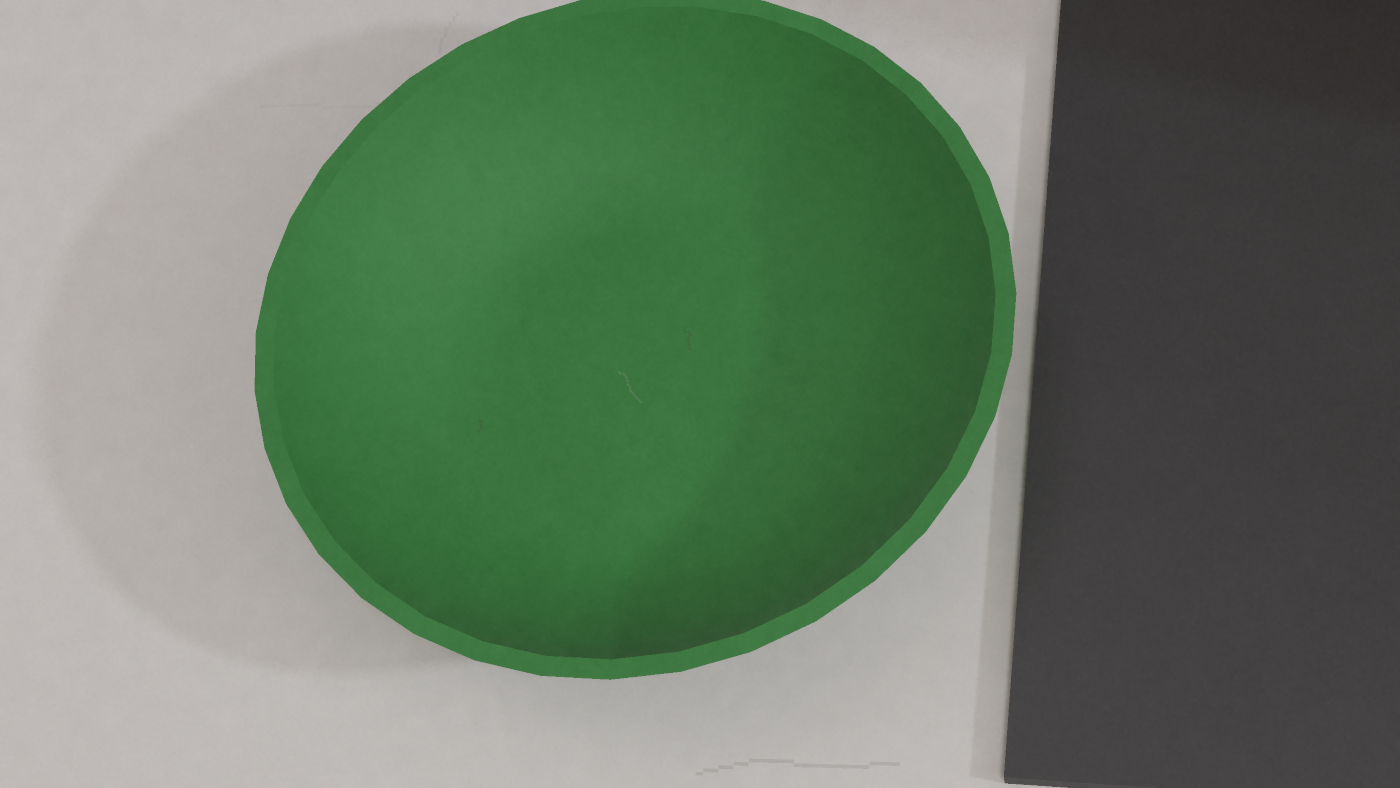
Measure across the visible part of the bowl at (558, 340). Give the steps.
Real size ≈ 11.4 cm
Edges: (256, 340), (1012, 340)
Apparent size = 1012 - 256 = 756 px
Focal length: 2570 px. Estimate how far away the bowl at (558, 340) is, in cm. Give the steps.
Distance from the camera = focal length * real size / apparent size = 2570 * 11.4 / 756 = 38.8 cm
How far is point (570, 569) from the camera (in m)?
0.386
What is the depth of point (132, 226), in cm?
43.3
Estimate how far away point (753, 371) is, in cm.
39.7
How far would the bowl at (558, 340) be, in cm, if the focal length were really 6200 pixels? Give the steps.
Distance from the camera = focal length * real size / apparent size = 6200 * 11.4 / 756 = 93.5 cm
